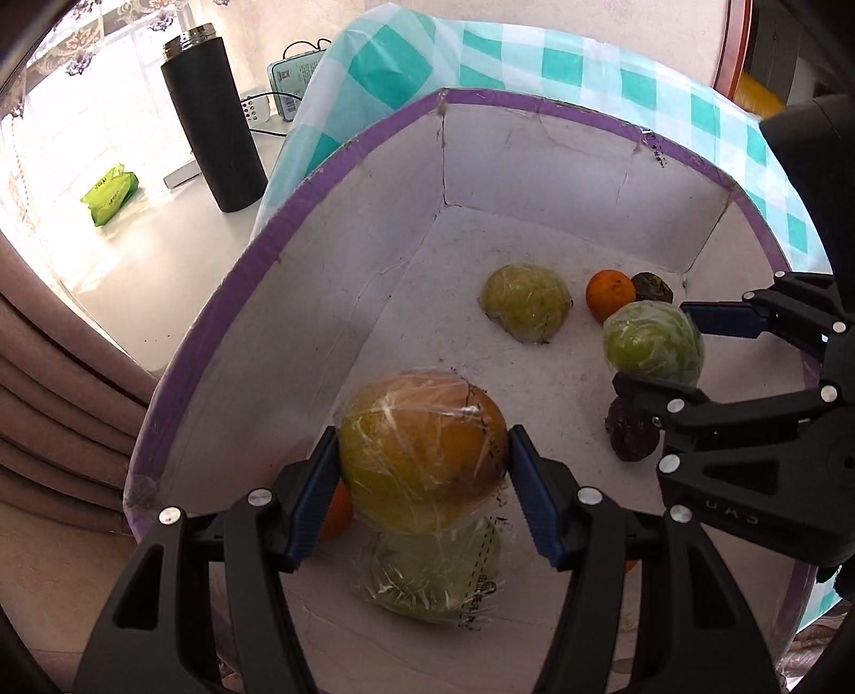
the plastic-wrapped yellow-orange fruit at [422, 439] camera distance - 10 centimeters
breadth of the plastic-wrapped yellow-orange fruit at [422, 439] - 5 centimeters
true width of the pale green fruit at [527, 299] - 6 centimeters
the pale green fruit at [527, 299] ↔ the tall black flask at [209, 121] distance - 33 centimeters
